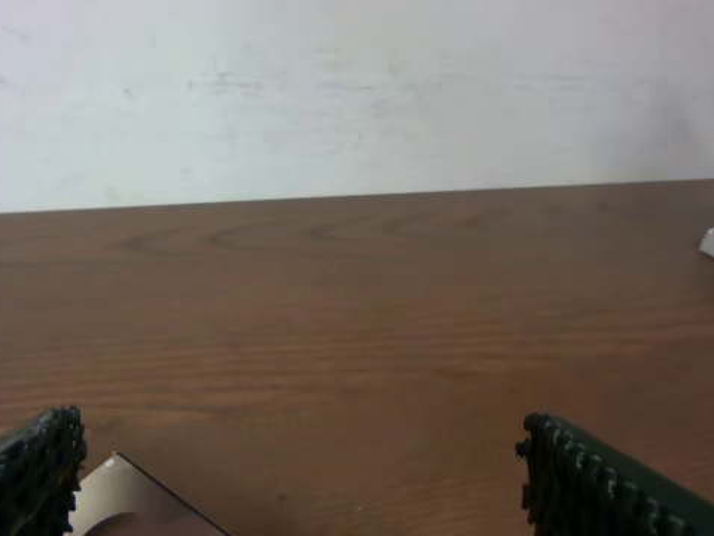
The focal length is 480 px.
In this image, the depth of the point at x=194, y=401 is roughly 31.7 cm.
The depth of the plain white wall located at x=311, y=90 is 57.5 cm.
Measured from the camera, the point at x=271, y=371 is 35.0 cm away.
The camera sees the point at x=528, y=94 at a depth of 68.6 cm.
